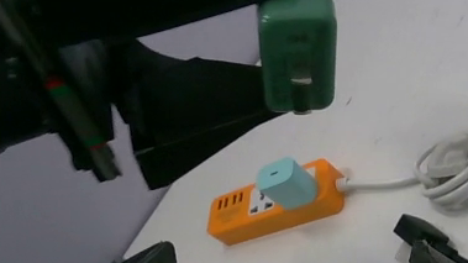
- If the camera may only move in a straight line, which of the green plug adapter or the teal plug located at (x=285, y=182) is the longer trip to bump?
= the teal plug
- Scanning the photo from top to bottom, do you reach the teal plug before the green plug adapter?
= no
